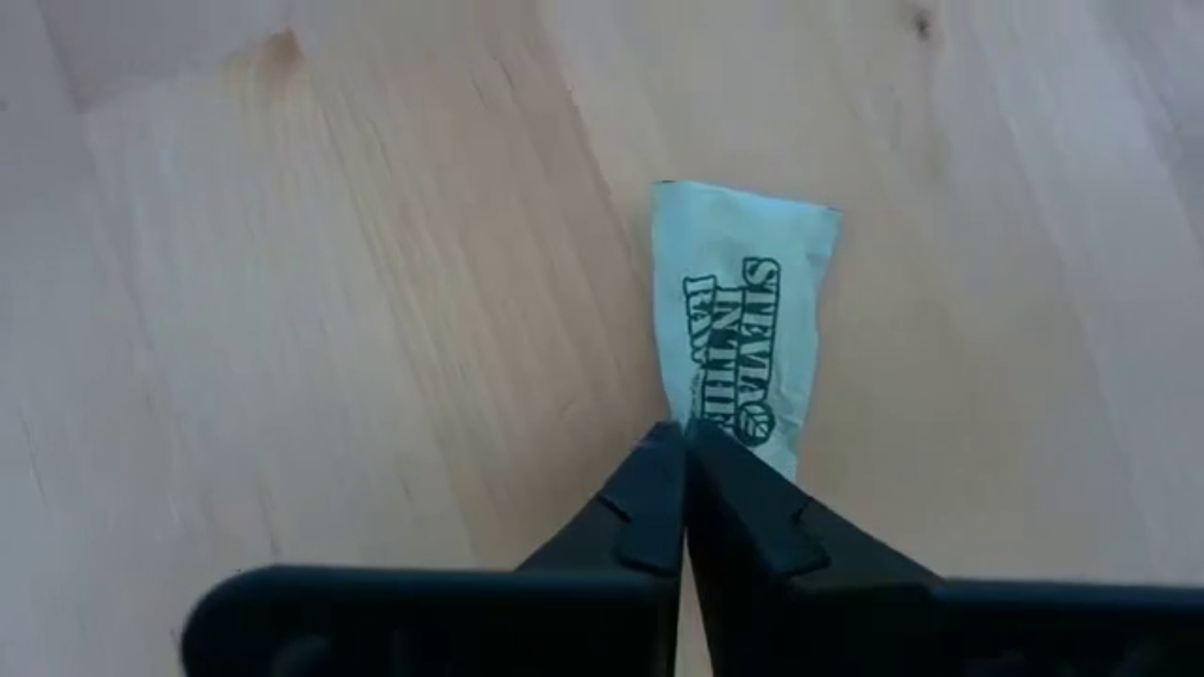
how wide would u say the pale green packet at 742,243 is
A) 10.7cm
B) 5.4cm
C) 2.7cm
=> C) 2.7cm
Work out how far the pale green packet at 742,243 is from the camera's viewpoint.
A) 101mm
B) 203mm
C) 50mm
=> A) 101mm
